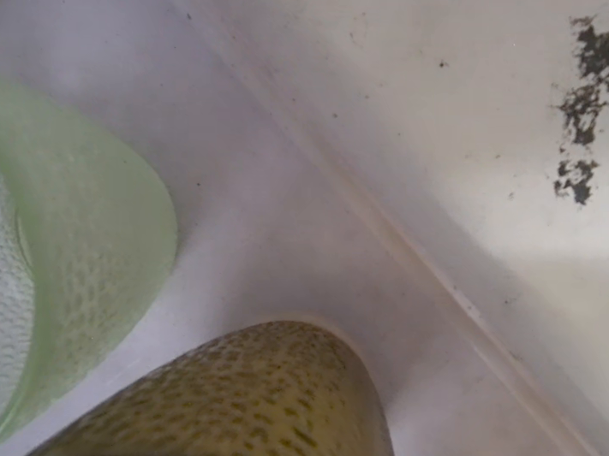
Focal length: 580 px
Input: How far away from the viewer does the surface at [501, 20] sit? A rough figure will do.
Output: 158 mm
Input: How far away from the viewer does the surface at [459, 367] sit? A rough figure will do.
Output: 164 mm
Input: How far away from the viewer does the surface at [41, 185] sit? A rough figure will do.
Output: 104 mm
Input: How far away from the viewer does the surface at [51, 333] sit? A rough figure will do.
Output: 104 mm
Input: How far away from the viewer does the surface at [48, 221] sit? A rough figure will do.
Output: 104 mm
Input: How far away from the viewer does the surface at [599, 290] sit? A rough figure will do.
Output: 156 mm
